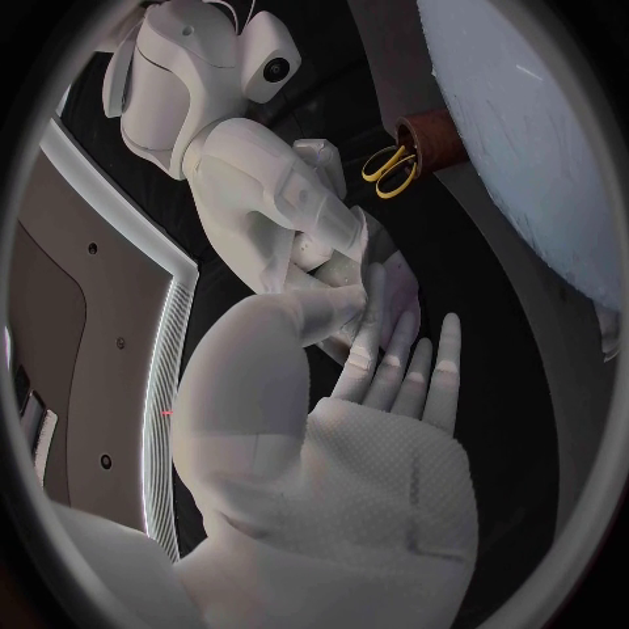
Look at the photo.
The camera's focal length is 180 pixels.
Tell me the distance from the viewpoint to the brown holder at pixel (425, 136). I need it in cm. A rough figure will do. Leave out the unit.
17

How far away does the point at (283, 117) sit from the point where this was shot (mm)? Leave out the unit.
732

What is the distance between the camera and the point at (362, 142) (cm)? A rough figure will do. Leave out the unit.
81

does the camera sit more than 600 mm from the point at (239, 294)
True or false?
true

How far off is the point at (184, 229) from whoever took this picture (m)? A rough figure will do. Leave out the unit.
1.13

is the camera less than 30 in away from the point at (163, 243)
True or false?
false

